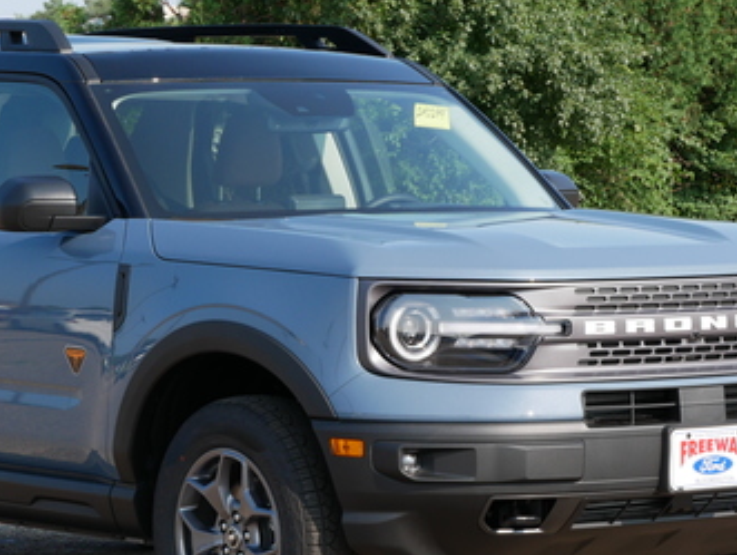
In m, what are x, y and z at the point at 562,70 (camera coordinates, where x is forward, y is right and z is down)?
(33.98, 2.86, -3.07)

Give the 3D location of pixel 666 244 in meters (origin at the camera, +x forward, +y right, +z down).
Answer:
(6.70, 0.87, -0.10)

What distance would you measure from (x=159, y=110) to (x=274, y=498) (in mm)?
1592

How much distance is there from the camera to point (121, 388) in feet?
22.7

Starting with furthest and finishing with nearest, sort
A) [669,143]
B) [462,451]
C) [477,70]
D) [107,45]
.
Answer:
[669,143], [477,70], [107,45], [462,451]

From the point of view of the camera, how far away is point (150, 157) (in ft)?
23.9

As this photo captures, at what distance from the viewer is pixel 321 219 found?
23.0 ft

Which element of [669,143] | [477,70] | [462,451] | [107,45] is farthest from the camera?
[669,143]

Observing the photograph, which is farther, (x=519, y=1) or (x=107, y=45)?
(x=519, y=1)

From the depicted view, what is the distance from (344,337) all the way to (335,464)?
0.35m

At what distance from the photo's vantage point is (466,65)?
33.5 meters

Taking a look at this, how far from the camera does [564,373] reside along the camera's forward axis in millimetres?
6321

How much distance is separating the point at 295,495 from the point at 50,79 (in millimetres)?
1911

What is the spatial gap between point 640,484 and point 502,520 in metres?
0.39

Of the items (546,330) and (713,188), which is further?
(713,188)

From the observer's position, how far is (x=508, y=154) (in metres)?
8.15

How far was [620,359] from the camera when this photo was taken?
6.42m

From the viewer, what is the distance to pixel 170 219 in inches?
276

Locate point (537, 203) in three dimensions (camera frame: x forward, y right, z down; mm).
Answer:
(7841, 578, -251)

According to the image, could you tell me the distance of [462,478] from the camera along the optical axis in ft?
20.3

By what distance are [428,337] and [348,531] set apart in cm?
58

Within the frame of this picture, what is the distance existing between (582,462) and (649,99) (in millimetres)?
32838

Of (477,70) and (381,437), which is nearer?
(381,437)
